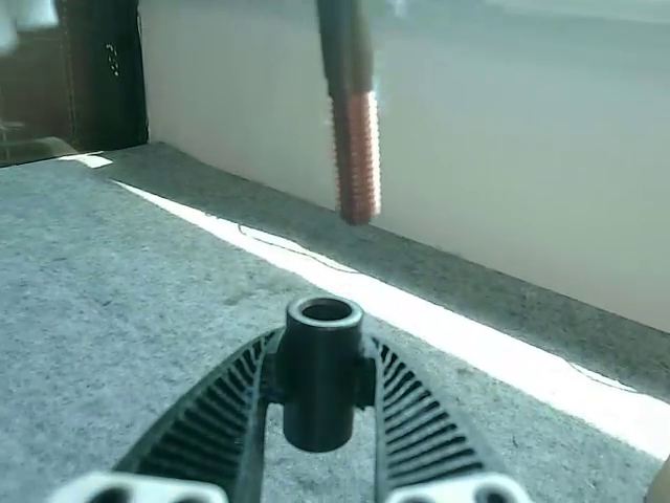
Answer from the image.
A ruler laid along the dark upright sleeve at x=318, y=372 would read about 0.04 m.
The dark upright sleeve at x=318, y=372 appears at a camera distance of 0.11 m.
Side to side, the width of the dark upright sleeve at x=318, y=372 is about 0.02 m.
